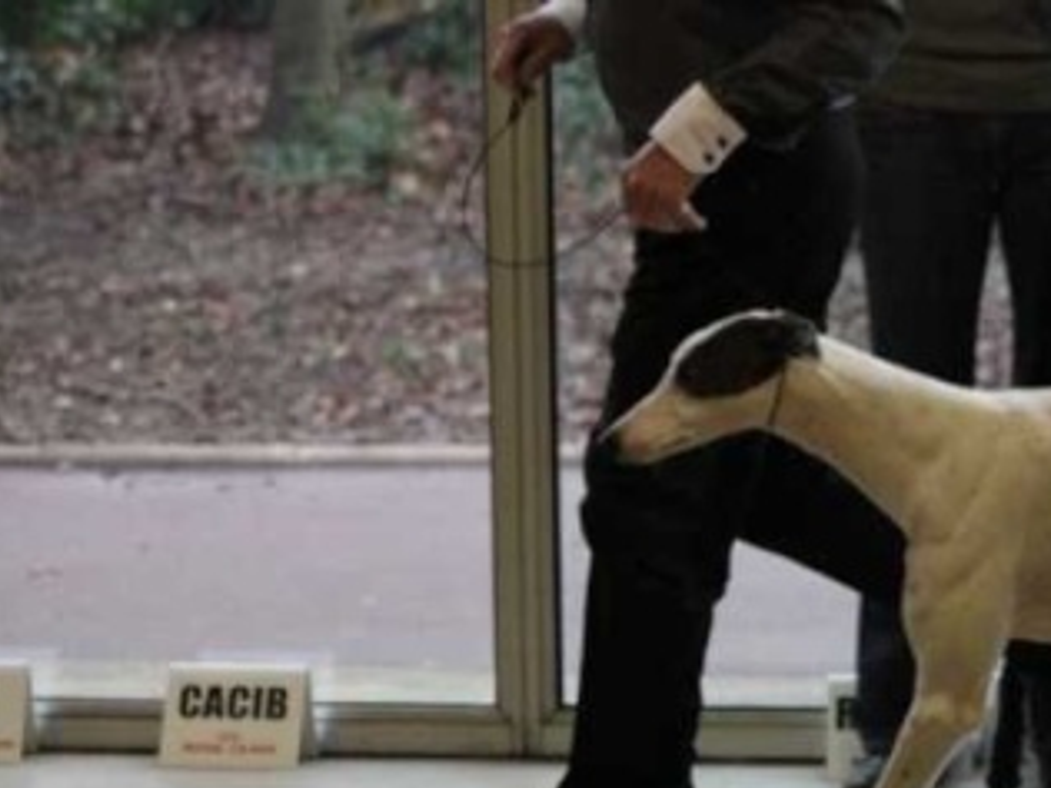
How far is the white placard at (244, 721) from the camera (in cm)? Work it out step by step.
Edges: (162, 715), (312, 715)
Physical size ≈ 24.3 cm
Apparent size = 312 − 162 = 150 px
Focal length ≈ 6120 px
Depth = focal length × physical size ÷ apparent size = 6120 × 24.3 ÷ 150 = 991.4 cm
